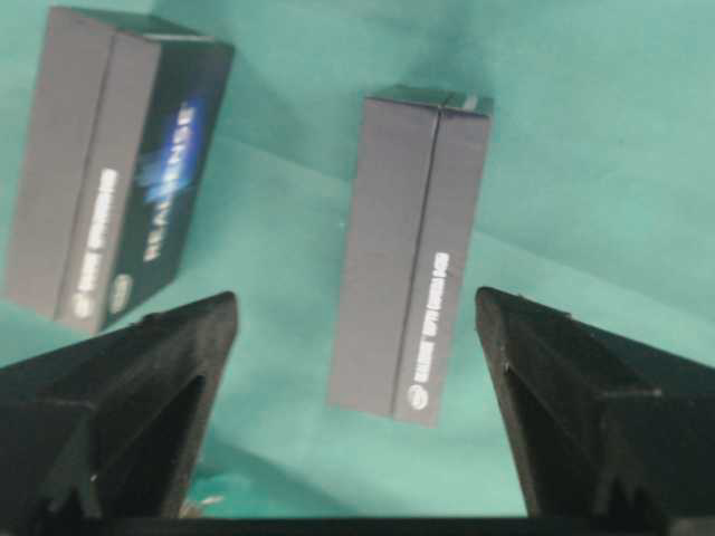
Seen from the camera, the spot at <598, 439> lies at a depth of 3.6 inches.
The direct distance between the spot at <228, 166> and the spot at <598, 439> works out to 13.2 inches.
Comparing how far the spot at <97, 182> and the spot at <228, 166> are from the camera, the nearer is the spot at <97, 182>.
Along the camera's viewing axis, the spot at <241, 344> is 17.0 inches out.
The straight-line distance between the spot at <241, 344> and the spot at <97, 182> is 5.7 inches.
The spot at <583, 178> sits 14.6 inches from the camera.
